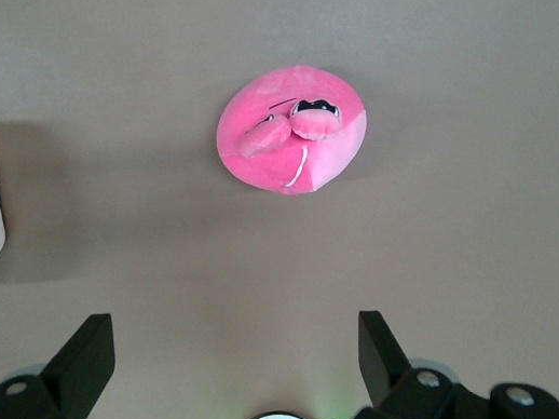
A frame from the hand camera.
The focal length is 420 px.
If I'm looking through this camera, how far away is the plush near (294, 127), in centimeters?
The distance between the lens and the plush near (294, 127) is 43.8cm.
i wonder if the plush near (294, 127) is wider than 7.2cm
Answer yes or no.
Yes
